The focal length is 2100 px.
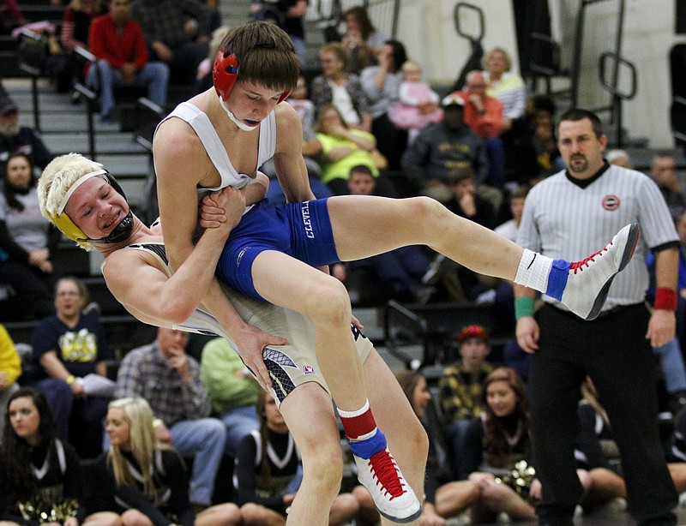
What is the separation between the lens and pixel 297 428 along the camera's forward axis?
6.10 metres

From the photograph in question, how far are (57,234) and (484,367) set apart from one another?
316 cm

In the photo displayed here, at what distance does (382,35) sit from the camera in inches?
794

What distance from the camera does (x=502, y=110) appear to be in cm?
1752

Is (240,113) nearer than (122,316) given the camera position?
Yes

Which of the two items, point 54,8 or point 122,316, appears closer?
point 122,316

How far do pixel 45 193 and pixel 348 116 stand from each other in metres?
9.77

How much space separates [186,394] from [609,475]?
2346mm

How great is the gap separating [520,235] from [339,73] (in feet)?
23.9

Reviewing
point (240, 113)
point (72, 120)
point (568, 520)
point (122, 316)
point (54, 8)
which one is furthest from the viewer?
point (54, 8)

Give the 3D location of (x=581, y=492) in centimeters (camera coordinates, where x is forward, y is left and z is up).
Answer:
(912, -104, -100)

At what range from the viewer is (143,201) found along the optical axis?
14.2 meters

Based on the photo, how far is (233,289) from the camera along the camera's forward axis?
6507mm

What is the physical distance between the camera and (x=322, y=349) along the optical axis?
19.7 ft

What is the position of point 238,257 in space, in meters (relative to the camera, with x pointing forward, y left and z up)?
(6.23, 0.31, 0.02)

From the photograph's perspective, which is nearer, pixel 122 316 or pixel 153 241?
pixel 153 241

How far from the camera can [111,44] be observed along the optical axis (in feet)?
52.9

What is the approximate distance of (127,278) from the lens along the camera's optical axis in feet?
20.7

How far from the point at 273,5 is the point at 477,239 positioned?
39.1 ft

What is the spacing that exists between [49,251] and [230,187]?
7.67 m

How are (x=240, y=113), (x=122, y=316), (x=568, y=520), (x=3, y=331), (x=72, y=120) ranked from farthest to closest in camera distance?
1. (x=72, y=120)
2. (x=122, y=316)
3. (x=3, y=331)
4. (x=568, y=520)
5. (x=240, y=113)

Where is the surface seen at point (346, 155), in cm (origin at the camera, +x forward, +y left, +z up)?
(1515, -3, 78)

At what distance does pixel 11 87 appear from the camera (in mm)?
18483
